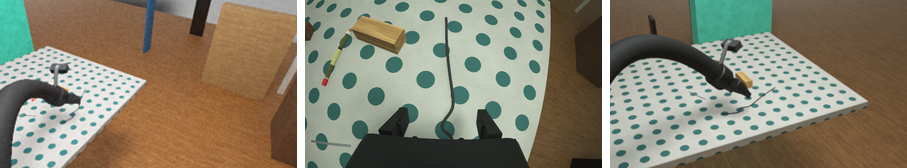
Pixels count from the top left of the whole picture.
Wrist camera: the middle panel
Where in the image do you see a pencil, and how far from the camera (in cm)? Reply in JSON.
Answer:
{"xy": [336, 57], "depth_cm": 20.7}

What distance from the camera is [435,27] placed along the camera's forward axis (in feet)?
0.842

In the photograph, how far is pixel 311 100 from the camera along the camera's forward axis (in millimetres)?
184

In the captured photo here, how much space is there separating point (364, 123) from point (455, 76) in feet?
0.497

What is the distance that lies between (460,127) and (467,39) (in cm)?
14.7

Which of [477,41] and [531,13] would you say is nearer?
[477,41]

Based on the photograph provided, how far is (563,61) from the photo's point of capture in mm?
1266

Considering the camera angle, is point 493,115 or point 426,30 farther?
point 426,30

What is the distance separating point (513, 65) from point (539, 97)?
75 mm

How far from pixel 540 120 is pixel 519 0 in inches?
39.17

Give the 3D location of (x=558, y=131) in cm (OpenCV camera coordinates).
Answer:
(85.8, 38.7, 103.2)

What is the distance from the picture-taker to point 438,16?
26.6 cm

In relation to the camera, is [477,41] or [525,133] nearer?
[525,133]

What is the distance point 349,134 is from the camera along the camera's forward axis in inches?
7.20

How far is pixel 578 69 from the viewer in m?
1.232

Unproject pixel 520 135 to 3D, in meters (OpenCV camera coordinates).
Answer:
(0.105, 0.081, 0.221)

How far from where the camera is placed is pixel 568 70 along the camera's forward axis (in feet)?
4.071

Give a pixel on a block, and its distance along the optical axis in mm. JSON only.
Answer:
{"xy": [379, 34], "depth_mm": 204}

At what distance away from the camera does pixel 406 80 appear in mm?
221
